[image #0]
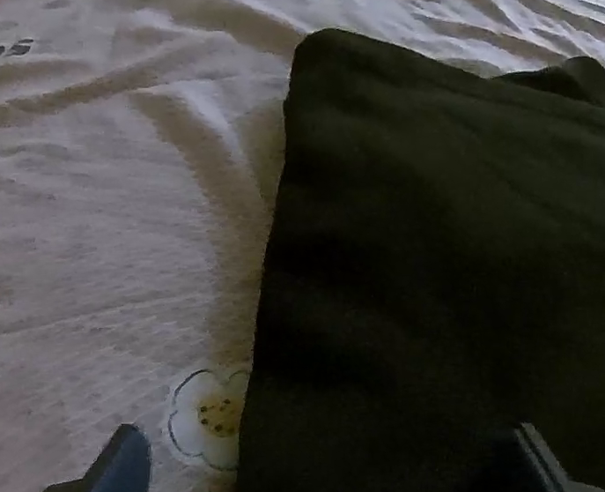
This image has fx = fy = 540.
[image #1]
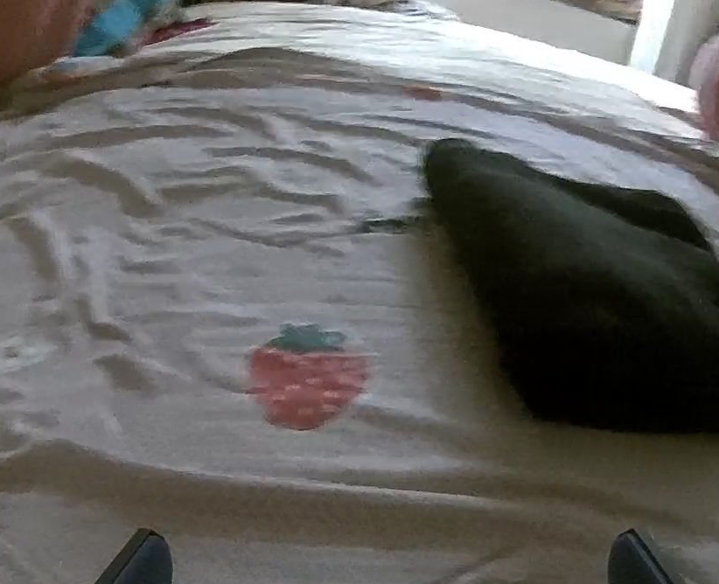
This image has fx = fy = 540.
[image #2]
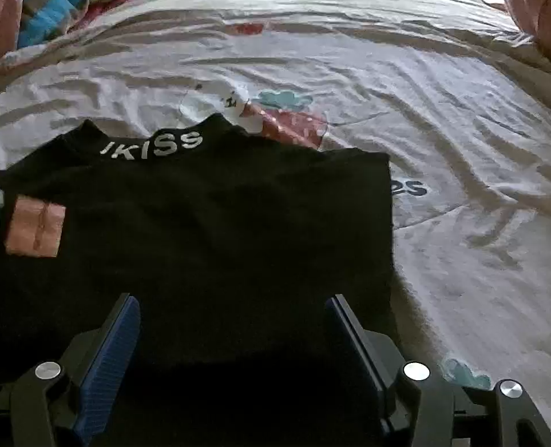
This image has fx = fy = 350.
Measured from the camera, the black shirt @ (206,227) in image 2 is 226 mm away.
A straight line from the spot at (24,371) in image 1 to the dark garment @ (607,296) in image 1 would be 261 mm long.
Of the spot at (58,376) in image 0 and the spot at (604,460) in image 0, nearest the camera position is the spot at (604,460) in image 0.
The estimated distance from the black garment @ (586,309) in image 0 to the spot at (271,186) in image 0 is 118 mm.
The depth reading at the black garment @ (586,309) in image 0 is 147 mm.
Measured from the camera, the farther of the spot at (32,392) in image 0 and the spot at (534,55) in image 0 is the spot at (534,55) in image 0.
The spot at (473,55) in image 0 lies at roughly 283 mm from the camera.
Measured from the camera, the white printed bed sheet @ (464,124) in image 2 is 299 mm away.
